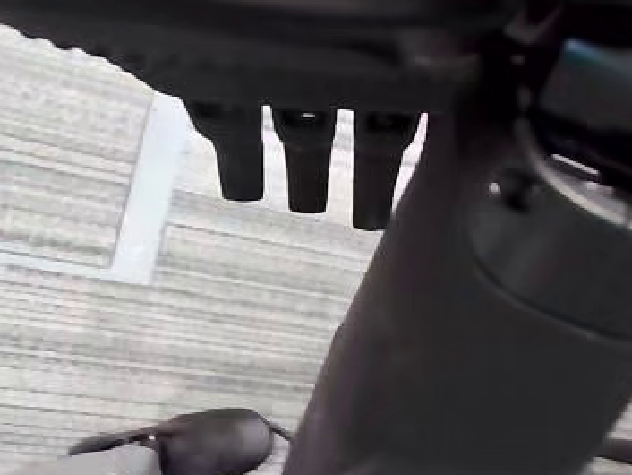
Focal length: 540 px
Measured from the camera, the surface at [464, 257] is 6.6 centimeters away.
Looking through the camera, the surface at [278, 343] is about 63.1 centimeters away.
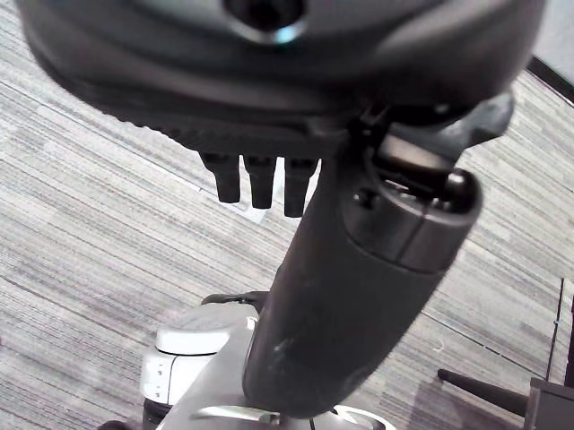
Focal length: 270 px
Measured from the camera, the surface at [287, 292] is 8.2 centimeters away.
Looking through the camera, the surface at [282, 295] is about 8.3 centimeters away.
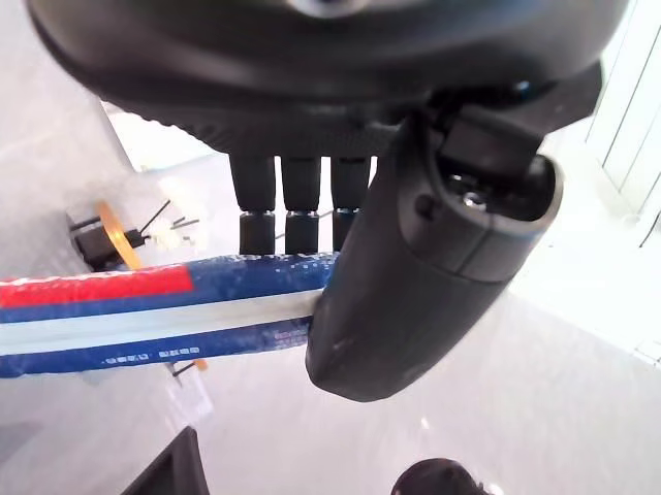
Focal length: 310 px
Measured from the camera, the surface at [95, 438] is 54.9 centimeters away.
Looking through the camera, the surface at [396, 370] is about 7.8 centimeters away.
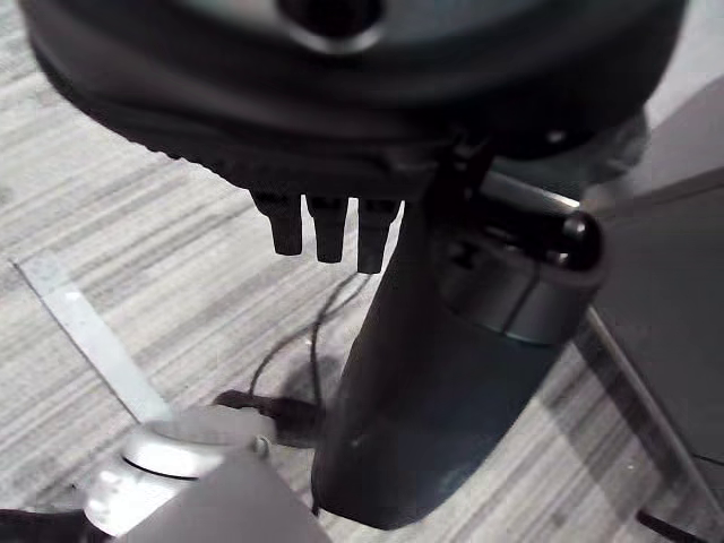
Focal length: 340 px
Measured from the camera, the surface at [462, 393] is 6.7 centimeters away.
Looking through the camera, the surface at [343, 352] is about 60.8 centimeters away.
